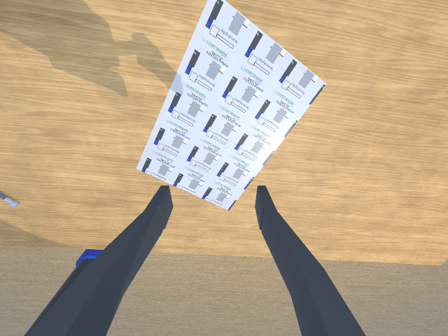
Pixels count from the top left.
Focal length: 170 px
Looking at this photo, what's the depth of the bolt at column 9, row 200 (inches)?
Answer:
Around 13.4 in.
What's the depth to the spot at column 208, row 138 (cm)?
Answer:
I'd say 30.6 cm.
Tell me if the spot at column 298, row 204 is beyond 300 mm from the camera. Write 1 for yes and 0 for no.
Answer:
1
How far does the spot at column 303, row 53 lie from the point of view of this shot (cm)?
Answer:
Looks like 25.4 cm.
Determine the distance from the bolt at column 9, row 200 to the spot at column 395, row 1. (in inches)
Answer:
Roughly 28.7 in.
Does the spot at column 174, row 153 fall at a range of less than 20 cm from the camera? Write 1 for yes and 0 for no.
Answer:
0
